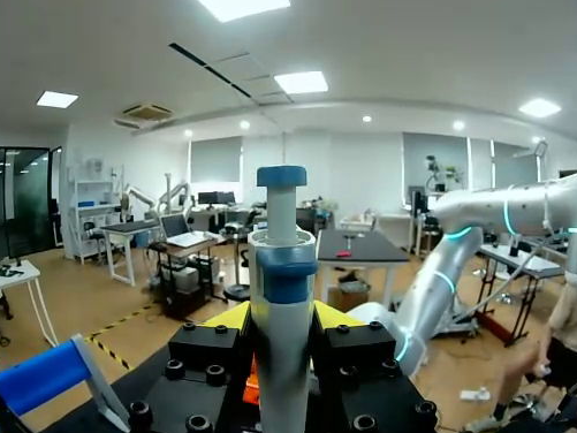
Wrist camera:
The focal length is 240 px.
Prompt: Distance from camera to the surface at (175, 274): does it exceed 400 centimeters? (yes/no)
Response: no

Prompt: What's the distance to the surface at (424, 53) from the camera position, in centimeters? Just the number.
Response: 174

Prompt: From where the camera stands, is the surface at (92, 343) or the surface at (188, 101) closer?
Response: surface at (92, 343)

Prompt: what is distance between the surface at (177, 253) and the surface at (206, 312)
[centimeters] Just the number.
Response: 80

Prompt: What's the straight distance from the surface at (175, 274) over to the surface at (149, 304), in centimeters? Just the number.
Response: 48

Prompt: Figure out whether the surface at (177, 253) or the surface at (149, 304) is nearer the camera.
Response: surface at (177, 253)

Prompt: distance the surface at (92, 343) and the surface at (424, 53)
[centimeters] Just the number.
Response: 405

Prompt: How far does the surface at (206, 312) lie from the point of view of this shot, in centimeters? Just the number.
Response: 227

